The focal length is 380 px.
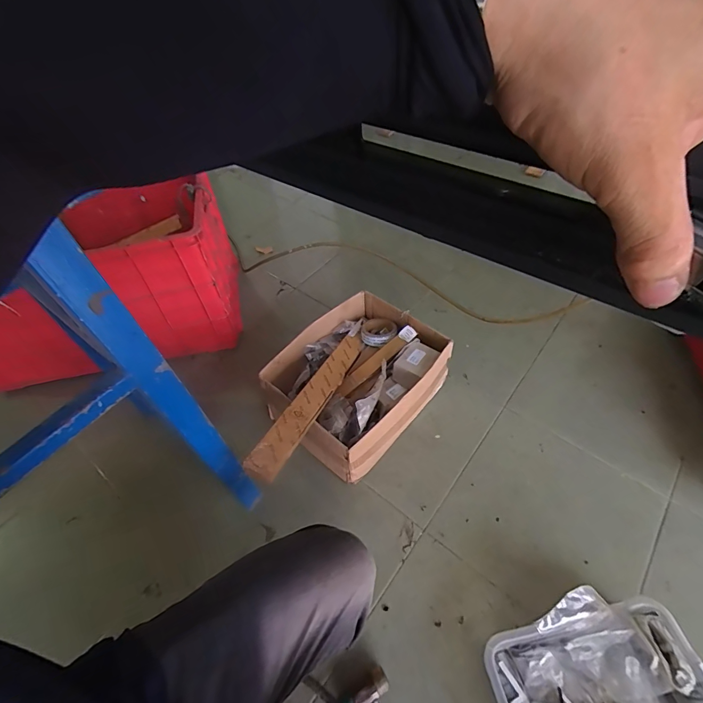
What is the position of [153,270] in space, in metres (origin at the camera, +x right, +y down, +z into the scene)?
(-0.499, -0.204, 0.964)

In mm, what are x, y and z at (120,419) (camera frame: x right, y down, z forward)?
(-639, 189, 1062)

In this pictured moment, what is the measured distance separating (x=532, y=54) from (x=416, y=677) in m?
0.958

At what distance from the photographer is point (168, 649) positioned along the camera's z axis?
477 millimetres

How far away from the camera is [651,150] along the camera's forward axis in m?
0.129

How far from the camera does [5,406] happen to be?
108.9cm

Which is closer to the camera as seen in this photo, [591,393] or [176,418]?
[176,418]

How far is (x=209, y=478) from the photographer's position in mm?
1136

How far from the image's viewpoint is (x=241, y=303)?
1482mm

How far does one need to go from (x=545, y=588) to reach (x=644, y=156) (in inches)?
36.40

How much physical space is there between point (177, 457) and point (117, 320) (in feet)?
2.472

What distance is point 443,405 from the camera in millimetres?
1083

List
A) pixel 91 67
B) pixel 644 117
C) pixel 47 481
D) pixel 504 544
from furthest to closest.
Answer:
pixel 47 481 > pixel 504 544 > pixel 644 117 > pixel 91 67

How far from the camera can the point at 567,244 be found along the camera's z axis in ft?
0.655

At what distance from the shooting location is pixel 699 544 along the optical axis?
852mm

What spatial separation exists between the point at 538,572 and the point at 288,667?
1.922ft

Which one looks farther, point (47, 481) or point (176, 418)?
point (47, 481)

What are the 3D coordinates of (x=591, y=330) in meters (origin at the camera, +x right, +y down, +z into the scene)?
(0.756, -0.064, 1.206)

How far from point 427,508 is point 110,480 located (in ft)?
2.830

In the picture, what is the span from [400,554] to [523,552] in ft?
0.894

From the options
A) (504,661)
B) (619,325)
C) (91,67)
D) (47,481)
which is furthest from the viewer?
(619,325)

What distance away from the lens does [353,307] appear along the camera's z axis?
109.6cm

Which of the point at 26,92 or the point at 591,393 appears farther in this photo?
the point at 591,393
